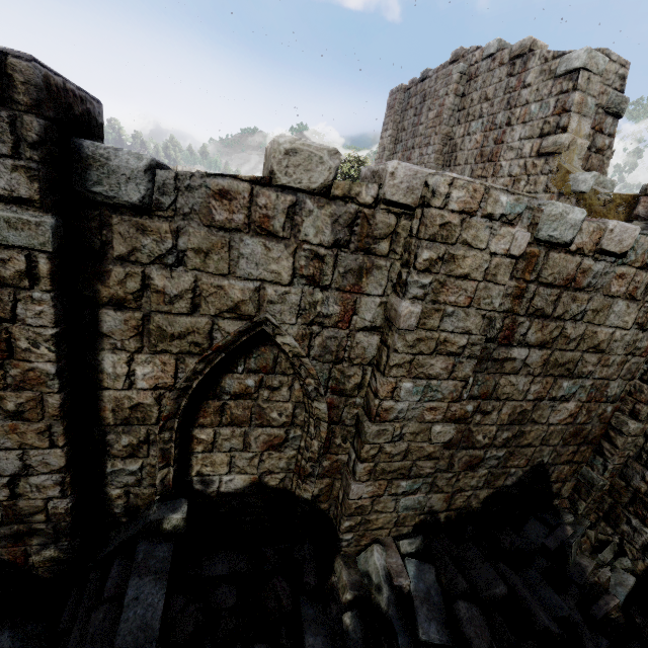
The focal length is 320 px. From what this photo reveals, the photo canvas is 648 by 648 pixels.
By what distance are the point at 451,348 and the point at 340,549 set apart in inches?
139

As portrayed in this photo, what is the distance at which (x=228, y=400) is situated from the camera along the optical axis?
13.9 ft

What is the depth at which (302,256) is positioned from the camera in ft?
11.6

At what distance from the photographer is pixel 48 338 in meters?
2.88

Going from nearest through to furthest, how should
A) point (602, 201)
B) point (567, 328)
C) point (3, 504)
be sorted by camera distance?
1. point (3, 504)
2. point (567, 328)
3. point (602, 201)

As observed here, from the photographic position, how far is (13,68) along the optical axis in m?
2.21

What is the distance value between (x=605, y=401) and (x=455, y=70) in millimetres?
12104

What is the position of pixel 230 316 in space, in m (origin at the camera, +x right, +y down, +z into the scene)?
(-1.03, -0.08, 3.57)

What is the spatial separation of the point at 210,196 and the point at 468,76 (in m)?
13.1

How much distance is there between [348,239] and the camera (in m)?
3.59

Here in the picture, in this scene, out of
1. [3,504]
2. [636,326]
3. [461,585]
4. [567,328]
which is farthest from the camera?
[636,326]

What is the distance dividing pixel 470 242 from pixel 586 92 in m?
8.02

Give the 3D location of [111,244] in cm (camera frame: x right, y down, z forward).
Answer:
(-199, -74, 304)

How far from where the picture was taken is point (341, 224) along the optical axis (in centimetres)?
351

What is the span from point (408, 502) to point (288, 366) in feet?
9.32

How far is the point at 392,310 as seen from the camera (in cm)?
386

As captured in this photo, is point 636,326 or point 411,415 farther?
point 636,326

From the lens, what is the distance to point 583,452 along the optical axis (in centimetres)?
636

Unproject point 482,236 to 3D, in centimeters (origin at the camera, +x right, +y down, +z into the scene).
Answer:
(176, -97, 360)

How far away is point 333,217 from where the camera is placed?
3455 millimetres

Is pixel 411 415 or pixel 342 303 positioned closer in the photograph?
pixel 342 303

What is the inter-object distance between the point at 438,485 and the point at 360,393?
8.53 feet

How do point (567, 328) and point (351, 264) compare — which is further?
point (567, 328)
